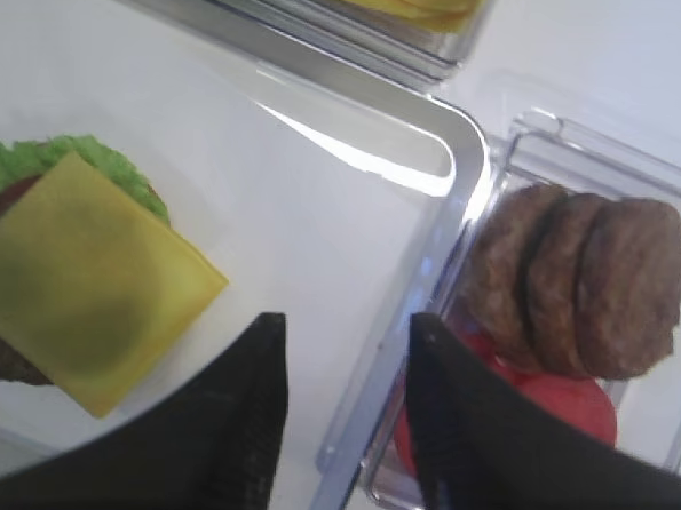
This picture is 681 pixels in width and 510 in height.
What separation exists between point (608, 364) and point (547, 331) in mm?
32

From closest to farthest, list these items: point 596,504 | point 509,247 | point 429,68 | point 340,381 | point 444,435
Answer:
1. point 596,504
2. point 444,435
3. point 509,247
4. point 429,68
5. point 340,381

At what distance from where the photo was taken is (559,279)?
0.805 ft

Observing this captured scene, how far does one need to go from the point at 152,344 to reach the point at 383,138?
0.156 meters

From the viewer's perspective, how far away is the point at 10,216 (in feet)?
0.808

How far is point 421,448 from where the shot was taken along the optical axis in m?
0.109

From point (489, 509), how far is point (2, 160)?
0.276m

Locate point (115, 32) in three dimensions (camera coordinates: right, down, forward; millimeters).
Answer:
(-116, -115, 290)

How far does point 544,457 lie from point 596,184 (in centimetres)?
27.6

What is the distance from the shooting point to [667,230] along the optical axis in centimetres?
27.0

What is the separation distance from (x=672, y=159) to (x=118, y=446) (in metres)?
0.332

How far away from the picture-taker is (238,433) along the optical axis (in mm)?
76

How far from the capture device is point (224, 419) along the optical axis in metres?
0.075

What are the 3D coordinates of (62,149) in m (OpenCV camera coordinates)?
(-0.131, -0.050, 0.266)

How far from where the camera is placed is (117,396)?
9.95 inches

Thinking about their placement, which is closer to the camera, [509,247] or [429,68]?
[509,247]

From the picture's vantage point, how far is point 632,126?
30.9cm

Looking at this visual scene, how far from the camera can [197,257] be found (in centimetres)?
25.5

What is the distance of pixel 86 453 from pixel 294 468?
251mm

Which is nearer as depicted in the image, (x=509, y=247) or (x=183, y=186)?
(x=509, y=247)

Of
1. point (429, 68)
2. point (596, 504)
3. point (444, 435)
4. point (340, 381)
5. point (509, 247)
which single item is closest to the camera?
point (596, 504)

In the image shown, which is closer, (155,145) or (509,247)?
(509,247)

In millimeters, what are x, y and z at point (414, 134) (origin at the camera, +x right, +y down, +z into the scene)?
(40, -66, 301)
